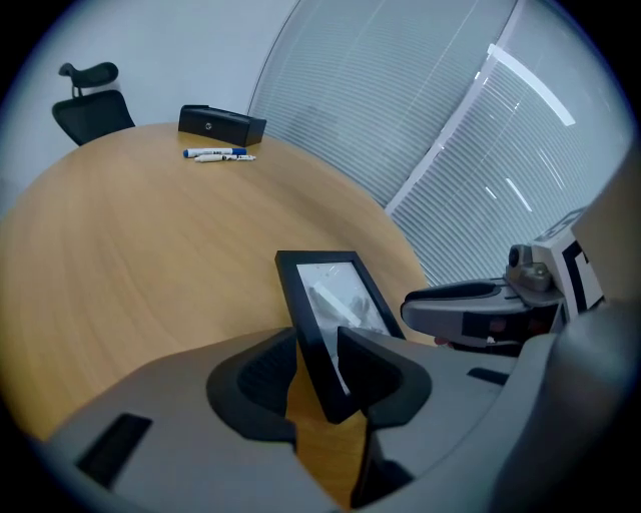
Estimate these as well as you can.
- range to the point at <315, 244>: 21.5 centimeters
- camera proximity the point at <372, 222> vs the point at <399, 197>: the point at <372, 222>
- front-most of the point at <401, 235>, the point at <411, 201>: the point at <401, 235>
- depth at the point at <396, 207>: 61.9 centimeters
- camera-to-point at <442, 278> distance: 61.0 centimeters
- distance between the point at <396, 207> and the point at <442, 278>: 40.5 centimeters
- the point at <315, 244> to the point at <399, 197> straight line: 56.1 centimeters
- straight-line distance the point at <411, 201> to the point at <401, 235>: 26.9 centimeters
